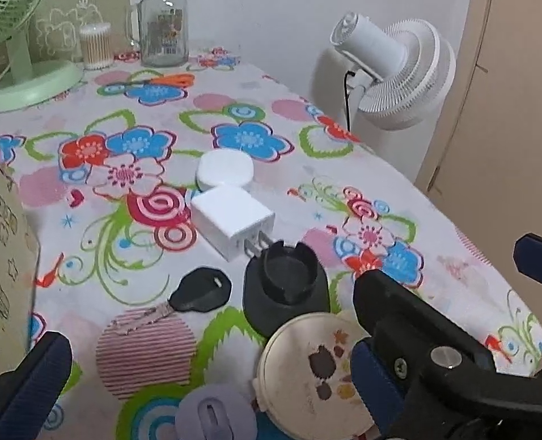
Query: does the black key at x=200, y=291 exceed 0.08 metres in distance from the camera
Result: Yes
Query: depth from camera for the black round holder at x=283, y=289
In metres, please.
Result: 0.201 metres
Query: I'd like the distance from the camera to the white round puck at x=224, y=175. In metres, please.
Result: 0.269 metres
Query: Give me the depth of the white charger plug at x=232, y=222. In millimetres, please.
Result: 221 millimetres
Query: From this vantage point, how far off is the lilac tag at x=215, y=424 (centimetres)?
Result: 14.1 centimetres
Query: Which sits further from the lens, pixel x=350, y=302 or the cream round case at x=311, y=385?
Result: Pixel x=350, y=302
